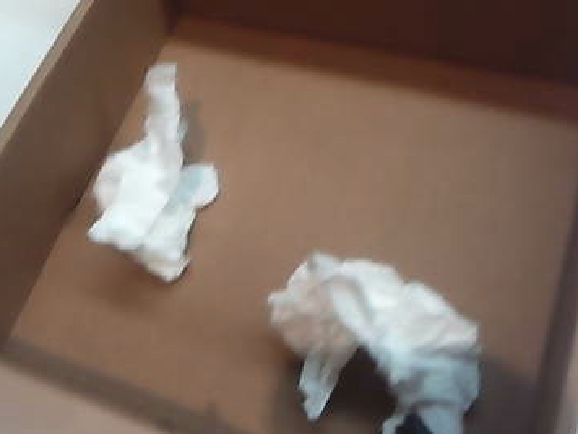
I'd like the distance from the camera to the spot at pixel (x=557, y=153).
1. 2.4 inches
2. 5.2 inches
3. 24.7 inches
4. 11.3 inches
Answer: 4.
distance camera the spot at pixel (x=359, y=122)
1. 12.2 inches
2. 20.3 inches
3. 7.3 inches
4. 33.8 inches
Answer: 1.
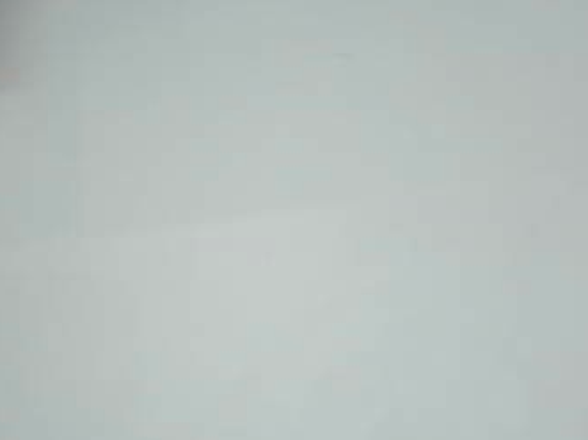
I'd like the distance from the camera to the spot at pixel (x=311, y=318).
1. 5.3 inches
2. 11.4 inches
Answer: 2.
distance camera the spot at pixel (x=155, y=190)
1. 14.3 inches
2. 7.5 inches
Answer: 1.
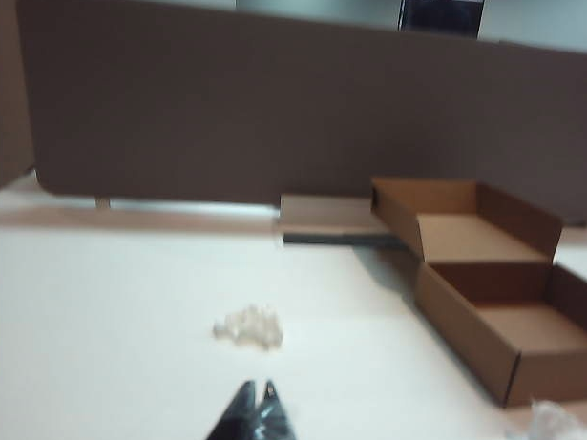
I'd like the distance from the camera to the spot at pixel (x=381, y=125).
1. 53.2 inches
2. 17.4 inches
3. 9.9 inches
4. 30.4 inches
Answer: 4.
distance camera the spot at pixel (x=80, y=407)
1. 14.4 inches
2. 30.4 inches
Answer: 1.
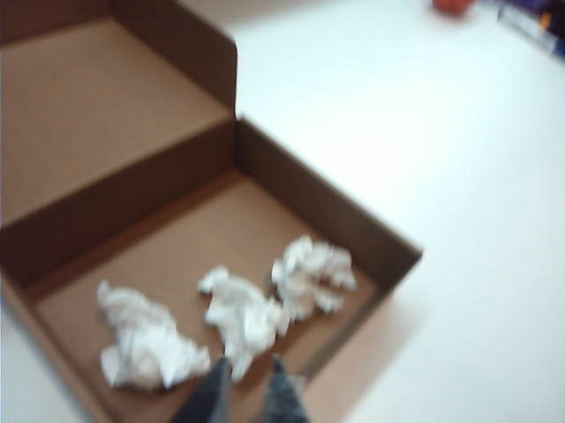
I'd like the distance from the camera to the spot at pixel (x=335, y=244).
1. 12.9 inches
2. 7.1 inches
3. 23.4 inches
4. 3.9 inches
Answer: 1.
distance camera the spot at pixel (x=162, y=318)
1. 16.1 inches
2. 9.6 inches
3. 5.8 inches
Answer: 2.
